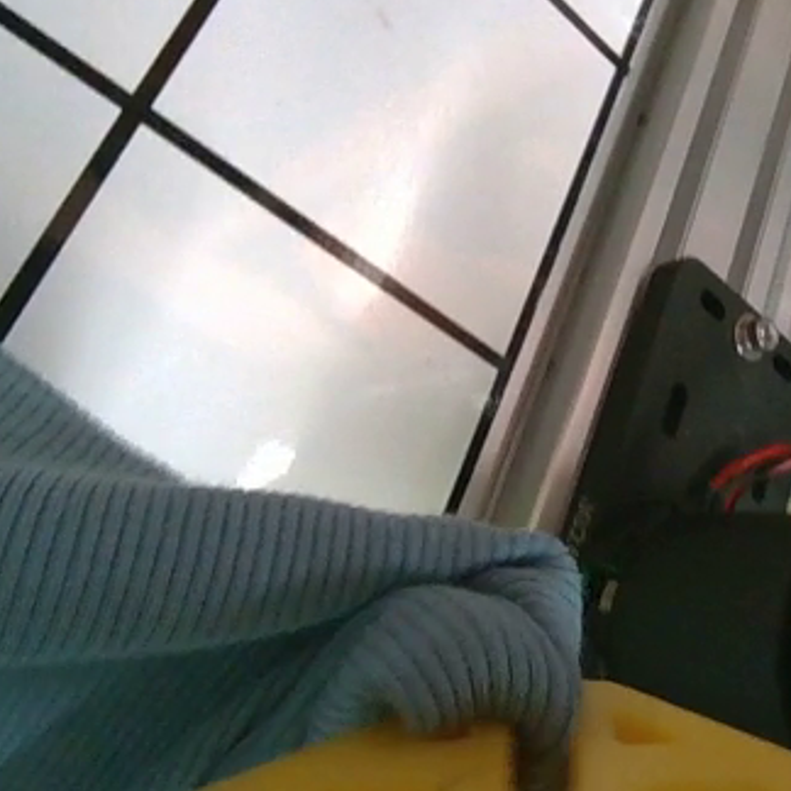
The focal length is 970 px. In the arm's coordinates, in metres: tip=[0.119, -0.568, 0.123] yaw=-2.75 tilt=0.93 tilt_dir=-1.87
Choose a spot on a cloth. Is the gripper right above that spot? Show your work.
Cloth: pixel (23, 638)
Going straight down, the gripper lands at: (148, 655)
Error right in the picture ≈ -0.041 m
Error up in the picture ≈ 0.009 m
Picture right, in the arm's axes = (cos(yaw), sin(yaw)) = (cos(-2.75), sin(-2.75)) = (-0.924, -0.382)
Picture up, in the arm's axes = (-sin(yaw), cos(yaw)) = (0.382, -0.924)
Move = error right × picture right + error up × picture up = -0.041 × (-0.924, -0.382) + 0.009 × (0.382, -0.924) = (0.041, 0.007) m
Target = tip + move = (0.119, -0.568) + (0.041, 0.007) = (0.160, -0.561) m
Length of the move = √(0.041² + 0.007²) = 0.042 m
Lined up (within 0.02 m)? 0.042 ≥ 0.02, so no
